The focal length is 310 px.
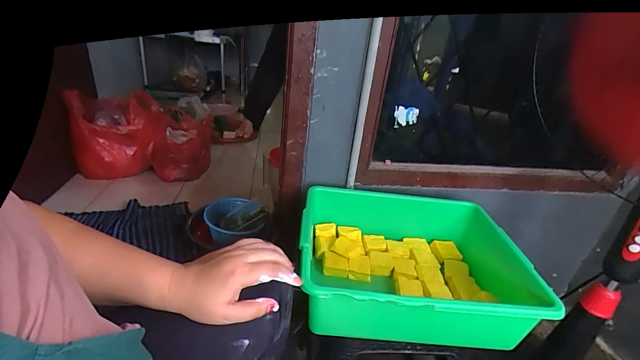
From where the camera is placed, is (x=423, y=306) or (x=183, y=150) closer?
(x=423, y=306)

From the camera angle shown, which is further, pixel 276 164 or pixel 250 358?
pixel 276 164

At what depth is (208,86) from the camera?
212.2 cm

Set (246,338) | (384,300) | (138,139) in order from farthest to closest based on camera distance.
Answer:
1. (138,139)
2. (384,300)
3. (246,338)

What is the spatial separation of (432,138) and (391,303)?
51.4 cm

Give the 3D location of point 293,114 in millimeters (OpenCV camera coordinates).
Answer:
(-52, -130, 615)

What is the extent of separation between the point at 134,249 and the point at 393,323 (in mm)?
369

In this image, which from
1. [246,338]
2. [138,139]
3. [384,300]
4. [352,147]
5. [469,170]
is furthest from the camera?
[138,139]

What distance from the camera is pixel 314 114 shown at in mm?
644

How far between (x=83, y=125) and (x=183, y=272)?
1.09 metres

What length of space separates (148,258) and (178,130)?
1075 millimetres

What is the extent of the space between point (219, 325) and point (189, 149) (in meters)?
1.11

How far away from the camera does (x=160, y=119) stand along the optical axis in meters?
1.27

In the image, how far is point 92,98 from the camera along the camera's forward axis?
1305 millimetres

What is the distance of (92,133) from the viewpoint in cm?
116.8

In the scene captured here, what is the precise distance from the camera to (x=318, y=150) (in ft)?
2.24

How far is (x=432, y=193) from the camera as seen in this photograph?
30.75 inches

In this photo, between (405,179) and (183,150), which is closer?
(405,179)

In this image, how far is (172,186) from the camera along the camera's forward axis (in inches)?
51.21

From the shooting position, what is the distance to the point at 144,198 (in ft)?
4.18

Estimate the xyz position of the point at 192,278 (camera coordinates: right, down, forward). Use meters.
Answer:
(-0.141, 0.110, 0.344)

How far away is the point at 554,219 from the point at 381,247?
22.95 inches

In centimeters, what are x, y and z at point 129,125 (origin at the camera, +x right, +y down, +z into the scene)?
(-75.9, -21.7, 123.4)
